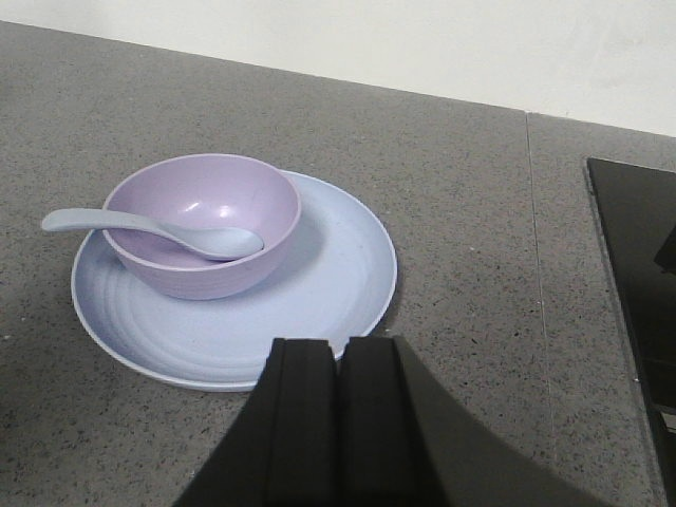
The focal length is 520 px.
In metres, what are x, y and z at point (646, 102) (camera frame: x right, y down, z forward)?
(0.356, -0.156, 0.607)

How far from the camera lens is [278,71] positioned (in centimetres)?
68.6

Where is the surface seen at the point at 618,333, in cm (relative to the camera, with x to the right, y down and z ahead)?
(19.9, 6.7, 37.3)

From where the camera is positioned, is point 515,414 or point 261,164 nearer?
point 515,414

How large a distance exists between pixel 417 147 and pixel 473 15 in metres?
0.175

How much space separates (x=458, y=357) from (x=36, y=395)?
255 millimetres

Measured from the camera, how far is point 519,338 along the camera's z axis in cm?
36.2

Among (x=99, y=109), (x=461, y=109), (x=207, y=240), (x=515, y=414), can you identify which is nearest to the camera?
(x=515, y=414)

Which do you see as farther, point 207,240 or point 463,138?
point 463,138

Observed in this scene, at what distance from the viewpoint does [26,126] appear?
53.1cm

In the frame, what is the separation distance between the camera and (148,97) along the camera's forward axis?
1.978ft

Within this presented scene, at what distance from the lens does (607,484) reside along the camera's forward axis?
11.34 inches

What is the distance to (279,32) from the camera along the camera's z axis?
0.665m

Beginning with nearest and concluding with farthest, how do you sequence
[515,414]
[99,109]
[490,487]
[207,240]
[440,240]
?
[490,487] < [515,414] < [207,240] < [440,240] < [99,109]

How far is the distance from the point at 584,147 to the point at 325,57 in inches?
12.88

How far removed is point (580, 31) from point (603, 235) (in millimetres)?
257

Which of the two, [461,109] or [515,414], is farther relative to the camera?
[461,109]

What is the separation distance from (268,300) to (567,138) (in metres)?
0.416

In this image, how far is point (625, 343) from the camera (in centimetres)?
36.6

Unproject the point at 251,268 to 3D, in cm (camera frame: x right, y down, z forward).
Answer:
(-5.2, 1.9, 32.2)

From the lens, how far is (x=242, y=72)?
67.5 cm

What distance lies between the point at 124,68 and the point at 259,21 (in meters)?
0.178

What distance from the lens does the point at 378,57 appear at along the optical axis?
65.2 centimetres
